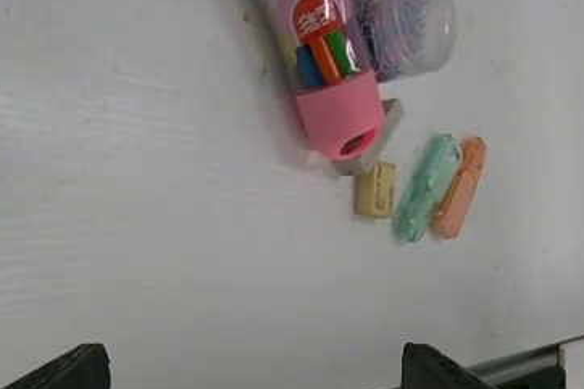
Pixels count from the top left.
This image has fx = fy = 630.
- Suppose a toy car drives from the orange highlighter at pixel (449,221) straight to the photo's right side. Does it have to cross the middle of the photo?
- No.
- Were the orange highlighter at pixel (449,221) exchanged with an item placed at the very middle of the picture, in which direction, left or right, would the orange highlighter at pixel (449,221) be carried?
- Left.
